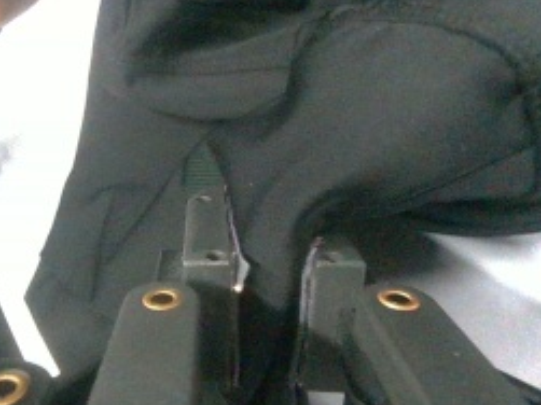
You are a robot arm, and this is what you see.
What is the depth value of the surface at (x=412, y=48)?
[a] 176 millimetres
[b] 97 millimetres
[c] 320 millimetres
b

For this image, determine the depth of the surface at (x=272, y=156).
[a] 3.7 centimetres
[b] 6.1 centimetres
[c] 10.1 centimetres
c

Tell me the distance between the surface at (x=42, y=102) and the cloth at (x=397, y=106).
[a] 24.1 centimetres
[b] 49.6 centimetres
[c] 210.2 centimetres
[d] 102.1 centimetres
a

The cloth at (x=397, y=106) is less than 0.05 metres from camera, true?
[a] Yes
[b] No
b

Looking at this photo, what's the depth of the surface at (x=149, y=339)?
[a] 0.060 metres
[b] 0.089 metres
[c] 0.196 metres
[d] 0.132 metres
a

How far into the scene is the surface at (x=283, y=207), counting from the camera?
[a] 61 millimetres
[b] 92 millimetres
b

